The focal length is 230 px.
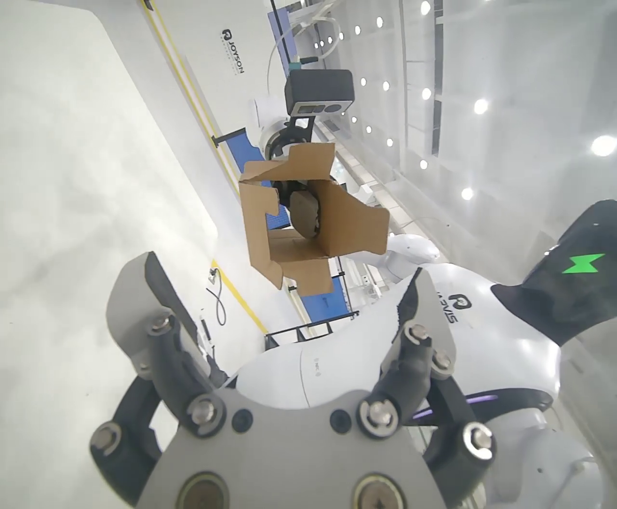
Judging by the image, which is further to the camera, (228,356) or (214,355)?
(228,356)

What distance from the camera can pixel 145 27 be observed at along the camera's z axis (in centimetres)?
184.7

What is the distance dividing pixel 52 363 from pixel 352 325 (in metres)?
0.494

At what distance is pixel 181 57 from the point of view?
2.306 meters

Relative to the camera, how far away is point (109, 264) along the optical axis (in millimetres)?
339

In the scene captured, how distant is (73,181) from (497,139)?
4.884 meters

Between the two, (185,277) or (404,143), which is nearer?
(185,277)

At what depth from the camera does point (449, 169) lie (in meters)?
4.315

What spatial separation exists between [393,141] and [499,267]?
3.587 metres

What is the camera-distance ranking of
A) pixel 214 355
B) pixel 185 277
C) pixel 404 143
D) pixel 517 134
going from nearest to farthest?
pixel 185 277 < pixel 214 355 < pixel 517 134 < pixel 404 143

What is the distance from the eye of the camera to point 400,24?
13.229 ft

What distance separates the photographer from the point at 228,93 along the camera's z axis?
2563 millimetres

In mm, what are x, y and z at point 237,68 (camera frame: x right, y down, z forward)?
(-612, -2055, 2393)

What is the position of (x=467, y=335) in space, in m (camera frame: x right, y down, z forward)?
(0.270, 0.120, 0.347)

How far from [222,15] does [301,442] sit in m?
3.241

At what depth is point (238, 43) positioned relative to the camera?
2244mm

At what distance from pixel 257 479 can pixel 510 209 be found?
16.211ft

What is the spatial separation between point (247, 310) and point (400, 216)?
4921mm

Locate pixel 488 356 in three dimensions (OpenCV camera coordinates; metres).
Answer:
(0.291, 0.147, 0.330)

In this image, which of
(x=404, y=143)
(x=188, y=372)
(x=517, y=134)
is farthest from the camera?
(x=404, y=143)

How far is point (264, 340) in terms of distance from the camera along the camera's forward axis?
2607mm

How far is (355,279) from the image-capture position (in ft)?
17.408

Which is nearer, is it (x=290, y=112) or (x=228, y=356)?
(x=290, y=112)
